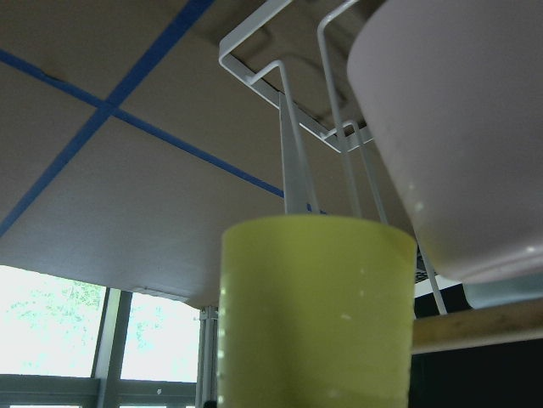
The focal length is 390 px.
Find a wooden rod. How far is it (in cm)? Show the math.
Pixel: (513, 322)
Opposite edges: (475, 309), (480, 345)
Size in the image = sqrt((480 - 475)**2 + (345 - 309)**2) = 36 px
Actual size ~ 1.3 cm
Distance = focal length * actual size / size in the image = 390 * 1.3 / 36 = 14.1 cm
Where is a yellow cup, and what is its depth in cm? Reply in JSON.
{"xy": [316, 309], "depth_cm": 8.3}
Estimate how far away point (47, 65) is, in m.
0.245
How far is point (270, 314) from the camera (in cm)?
8.6
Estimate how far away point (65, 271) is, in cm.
57.1
